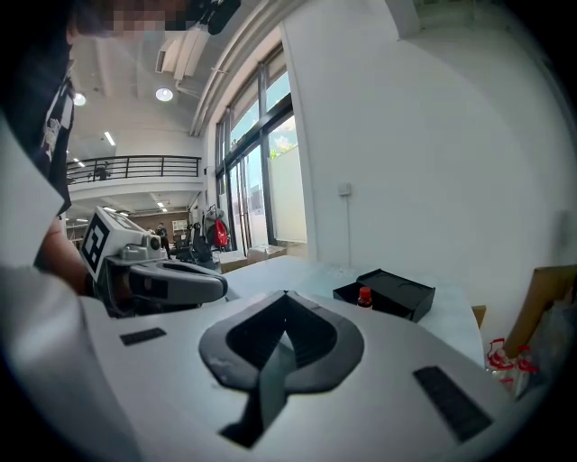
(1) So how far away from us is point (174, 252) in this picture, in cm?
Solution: Point (174, 252) sits about 281.7 cm away.
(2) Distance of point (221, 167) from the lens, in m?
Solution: 3.416 m from the camera.
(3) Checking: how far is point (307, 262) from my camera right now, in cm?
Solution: Approximately 96.0 cm.
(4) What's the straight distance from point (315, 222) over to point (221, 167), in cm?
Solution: I get 352.0 cm.
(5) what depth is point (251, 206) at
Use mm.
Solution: Depth: 2541 mm.
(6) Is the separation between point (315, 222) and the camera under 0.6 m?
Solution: no
